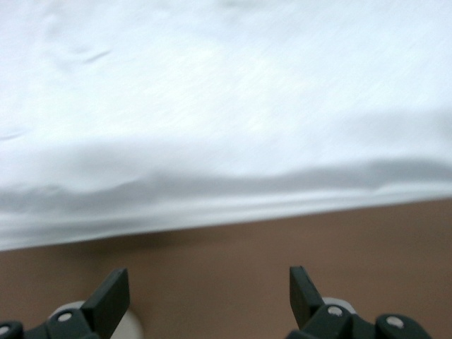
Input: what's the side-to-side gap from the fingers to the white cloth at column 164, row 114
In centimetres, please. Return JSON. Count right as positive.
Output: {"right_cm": -5.1}
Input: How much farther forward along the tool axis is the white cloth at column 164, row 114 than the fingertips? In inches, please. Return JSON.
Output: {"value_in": 4.8}
